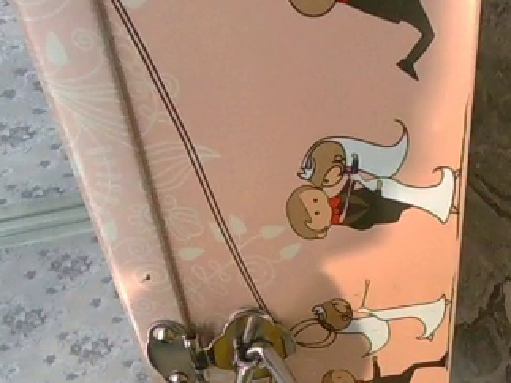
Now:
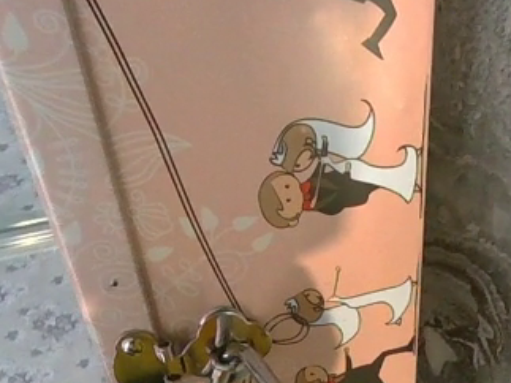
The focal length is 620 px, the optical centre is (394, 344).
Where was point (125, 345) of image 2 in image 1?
moved
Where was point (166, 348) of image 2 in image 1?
moved
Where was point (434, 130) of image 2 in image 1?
out of view
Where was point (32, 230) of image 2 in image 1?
hidden
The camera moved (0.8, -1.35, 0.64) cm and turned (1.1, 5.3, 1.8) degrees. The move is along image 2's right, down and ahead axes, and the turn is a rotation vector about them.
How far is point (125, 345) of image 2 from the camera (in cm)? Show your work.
Same point in image 1: it moved, so can't triangulate
Depth ~ 14.5 cm
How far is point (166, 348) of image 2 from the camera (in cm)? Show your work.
Same point in image 1: it moved, so can't triangulate
Depth ~ 14.9 cm
